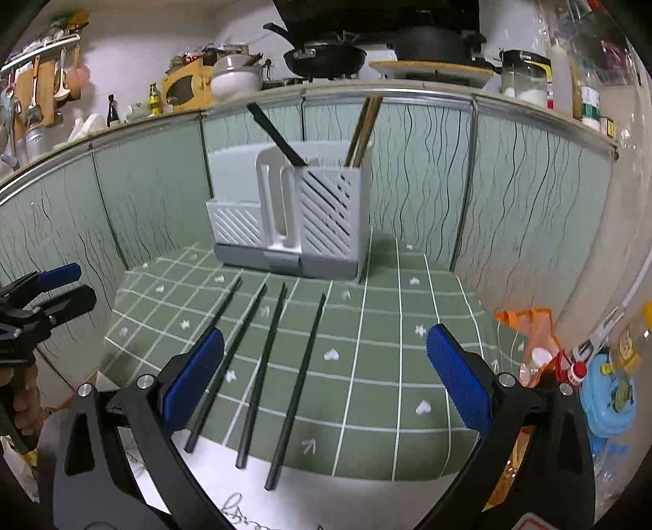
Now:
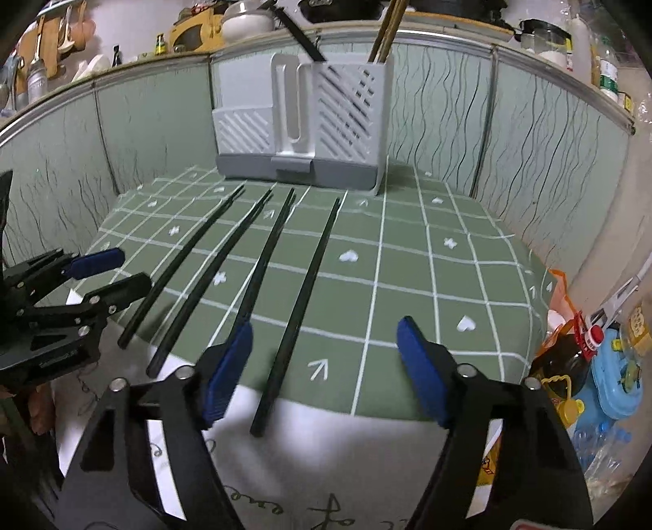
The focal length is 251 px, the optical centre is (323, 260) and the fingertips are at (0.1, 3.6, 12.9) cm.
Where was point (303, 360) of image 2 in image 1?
[298, 440]
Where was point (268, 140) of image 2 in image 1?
[259, 236]
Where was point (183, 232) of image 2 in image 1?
[194, 327]
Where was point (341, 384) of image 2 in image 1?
[325, 456]
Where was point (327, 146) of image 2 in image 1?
[312, 243]
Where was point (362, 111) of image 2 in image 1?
[341, 214]
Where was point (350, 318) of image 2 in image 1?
[331, 409]
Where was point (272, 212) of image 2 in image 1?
[268, 308]
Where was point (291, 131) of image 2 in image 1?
[278, 227]
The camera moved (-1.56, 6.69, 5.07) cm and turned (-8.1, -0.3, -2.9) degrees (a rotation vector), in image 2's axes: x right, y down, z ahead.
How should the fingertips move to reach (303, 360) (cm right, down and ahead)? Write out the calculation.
Match in image 1: (298, 440)
Lens distortion: too large to triangulate
Depth ≈ 14.2 cm
Right of the camera ≈ -1.2 cm
Down from the camera ≈ 6.0 cm
From the fingertips = (right, down, depth) − fingertips = (-1.2, 6.0, 14.2) − (0.1, 3.6, 12.9) = (-1.3, 2.4, 1.3) cm
Between the fingers? no
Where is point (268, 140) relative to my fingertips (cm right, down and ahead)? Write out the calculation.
Match in image 1: (259, 236)
Lens distortion: too large to triangulate
Depth ≈ 29.6 cm
Right of the camera ≈ -7.2 cm
Down from the camera ≈ -15.7 cm
From the fingertips = (right, down, depth) − fingertips = (-7.2, -15.7, 29.6) − (0.1, 3.6, 12.9) = (-7.3, -19.3, 16.7) cm
Between the fingers? no
